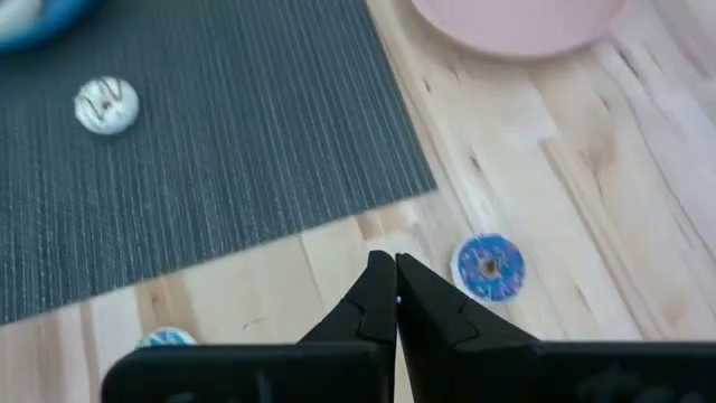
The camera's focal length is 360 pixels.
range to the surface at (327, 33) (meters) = 0.323
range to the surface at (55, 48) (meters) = 0.338
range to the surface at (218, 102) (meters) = 0.311
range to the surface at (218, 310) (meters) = 0.265
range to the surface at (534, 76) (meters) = 0.299
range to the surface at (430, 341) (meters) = 0.070
